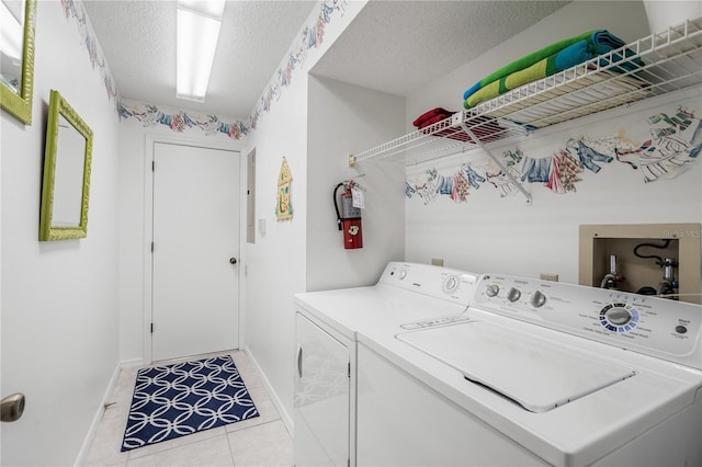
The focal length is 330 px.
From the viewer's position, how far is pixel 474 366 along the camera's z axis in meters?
0.81

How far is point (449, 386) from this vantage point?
29.0 inches

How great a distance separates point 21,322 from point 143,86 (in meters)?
2.27

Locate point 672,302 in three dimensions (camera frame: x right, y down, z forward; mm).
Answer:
(830, 177, 859)

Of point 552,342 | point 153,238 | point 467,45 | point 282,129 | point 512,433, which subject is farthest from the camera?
point 153,238

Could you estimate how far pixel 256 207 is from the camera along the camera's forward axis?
3014mm

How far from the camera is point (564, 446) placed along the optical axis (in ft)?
1.74

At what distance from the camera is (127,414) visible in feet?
7.44

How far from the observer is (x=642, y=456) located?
0.62m

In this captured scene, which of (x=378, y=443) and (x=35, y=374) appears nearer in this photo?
(x=378, y=443)

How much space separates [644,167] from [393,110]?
53.0 inches

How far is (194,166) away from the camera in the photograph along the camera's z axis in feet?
10.8

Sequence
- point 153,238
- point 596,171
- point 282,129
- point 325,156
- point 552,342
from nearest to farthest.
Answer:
1. point 552,342
2. point 596,171
3. point 325,156
4. point 282,129
5. point 153,238

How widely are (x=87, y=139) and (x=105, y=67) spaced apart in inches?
36.0

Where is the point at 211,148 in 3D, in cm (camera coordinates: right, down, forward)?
(-141, -86, 335)

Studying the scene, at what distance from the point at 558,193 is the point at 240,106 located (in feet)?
9.21

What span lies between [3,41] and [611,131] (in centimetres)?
187

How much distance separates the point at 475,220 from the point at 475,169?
0.25 metres

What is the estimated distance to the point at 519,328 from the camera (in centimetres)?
111

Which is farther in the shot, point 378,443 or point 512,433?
point 378,443

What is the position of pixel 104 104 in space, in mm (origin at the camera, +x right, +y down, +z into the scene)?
(-1713, -896, 2318)

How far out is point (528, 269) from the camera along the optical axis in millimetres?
1396

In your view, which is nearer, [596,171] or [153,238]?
[596,171]
